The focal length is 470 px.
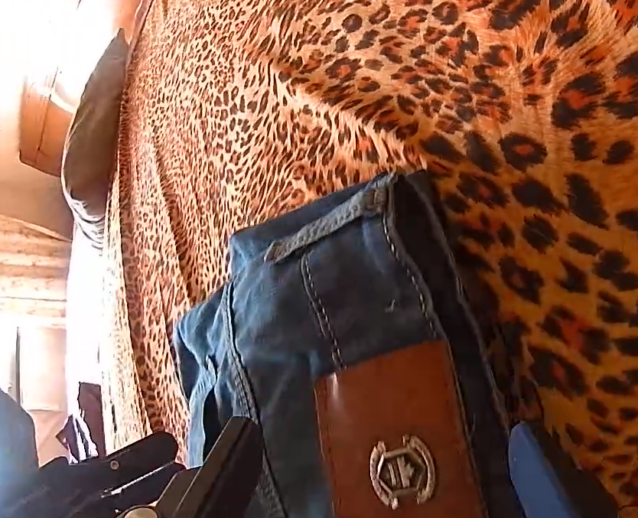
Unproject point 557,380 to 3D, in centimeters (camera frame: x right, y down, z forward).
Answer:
(7.9, 4.0, 13.9)

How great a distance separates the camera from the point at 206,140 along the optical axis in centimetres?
44.8

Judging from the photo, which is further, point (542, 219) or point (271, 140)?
point (271, 140)

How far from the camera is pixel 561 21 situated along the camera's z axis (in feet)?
0.503

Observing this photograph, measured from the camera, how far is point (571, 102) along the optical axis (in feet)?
0.482

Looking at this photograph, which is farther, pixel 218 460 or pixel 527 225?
pixel 527 225

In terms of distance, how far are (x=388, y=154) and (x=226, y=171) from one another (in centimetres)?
19.7

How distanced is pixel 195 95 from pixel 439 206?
404 millimetres

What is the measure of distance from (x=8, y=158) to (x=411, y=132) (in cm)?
324.2

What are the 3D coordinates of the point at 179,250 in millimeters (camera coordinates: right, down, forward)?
(-135, -10, 441)

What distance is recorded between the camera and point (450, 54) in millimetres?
202

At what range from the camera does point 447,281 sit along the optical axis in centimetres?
15.5

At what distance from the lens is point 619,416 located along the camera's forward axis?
119 mm

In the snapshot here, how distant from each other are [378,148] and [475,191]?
66 mm

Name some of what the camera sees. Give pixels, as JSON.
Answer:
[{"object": "small silver metal emblem", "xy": [402, 473]}]

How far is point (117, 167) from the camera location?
31.36 inches

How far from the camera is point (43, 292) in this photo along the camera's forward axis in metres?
2.727

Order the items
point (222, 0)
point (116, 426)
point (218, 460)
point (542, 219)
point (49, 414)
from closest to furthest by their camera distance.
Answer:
point (218, 460) < point (542, 219) < point (222, 0) < point (116, 426) < point (49, 414)
